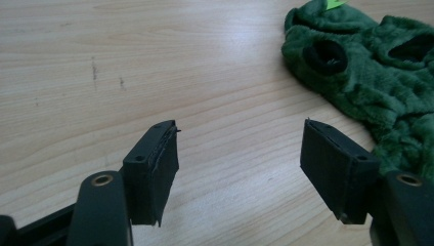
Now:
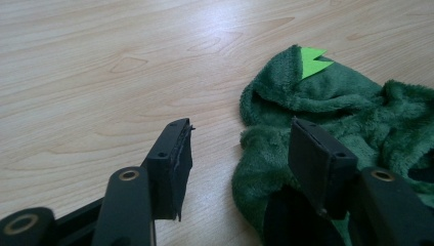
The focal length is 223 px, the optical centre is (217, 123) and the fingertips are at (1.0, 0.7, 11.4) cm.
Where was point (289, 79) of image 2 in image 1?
[318, 9]
